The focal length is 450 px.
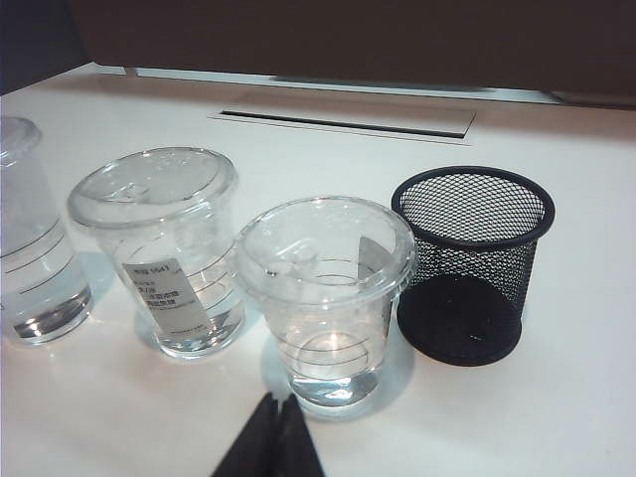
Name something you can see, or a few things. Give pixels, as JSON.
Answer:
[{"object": "shortest clear plastic cup", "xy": [327, 299]}]

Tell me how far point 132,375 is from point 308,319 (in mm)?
168

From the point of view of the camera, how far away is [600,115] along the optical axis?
579 mm

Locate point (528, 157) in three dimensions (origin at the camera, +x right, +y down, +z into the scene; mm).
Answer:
(229, -89, 508)

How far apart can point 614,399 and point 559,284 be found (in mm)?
100

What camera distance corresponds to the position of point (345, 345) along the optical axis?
0.229 meters

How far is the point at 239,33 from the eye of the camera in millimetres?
749

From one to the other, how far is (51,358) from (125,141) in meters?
0.395

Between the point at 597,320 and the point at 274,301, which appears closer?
the point at 274,301

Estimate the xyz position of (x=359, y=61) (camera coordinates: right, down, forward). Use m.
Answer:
(0.055, -0.271, 0.697)

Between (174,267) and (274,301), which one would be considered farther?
(174,267)

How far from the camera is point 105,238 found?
0.810 feet

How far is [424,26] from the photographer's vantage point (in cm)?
62.4

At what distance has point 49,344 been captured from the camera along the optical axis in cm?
34.0

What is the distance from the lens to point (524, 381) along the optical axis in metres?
0.281

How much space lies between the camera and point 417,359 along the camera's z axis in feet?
0.987

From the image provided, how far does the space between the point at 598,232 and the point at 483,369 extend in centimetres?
19.1

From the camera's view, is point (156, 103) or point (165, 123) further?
point (156, 103)
